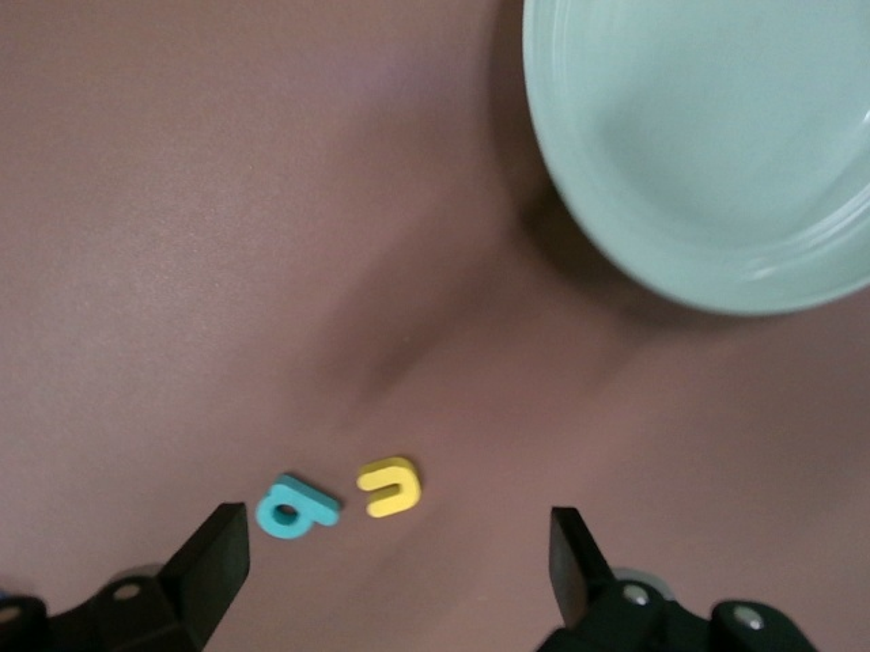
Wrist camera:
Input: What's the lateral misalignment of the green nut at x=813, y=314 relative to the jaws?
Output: The camera can't see the green nut from here.
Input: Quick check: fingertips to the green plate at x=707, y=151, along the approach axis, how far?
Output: 57 mm.
